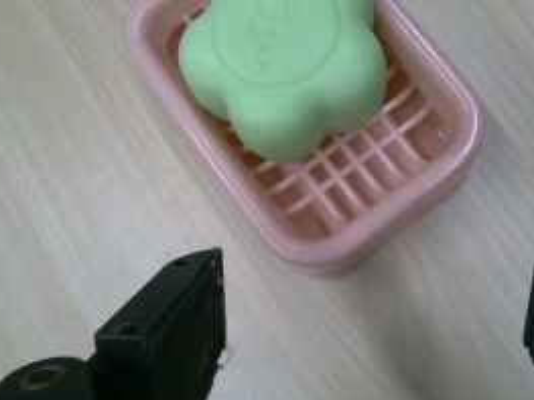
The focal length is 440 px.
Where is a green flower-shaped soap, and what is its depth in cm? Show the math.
Position in the image: (283, 68)
Endpoints: (185, 80), (384, 80)
Span in pixels = 384 − 185 = 199 px
Physical span ≈ 6.2 cm
Depth = focal length × physical span / span in pixels = 440 × 6.2 / 199 = 13.7 cm
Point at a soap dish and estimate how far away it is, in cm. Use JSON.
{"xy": [327, 204], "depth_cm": 15.8}
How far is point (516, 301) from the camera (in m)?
0.163
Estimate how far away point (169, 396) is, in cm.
7.0
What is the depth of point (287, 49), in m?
0.128
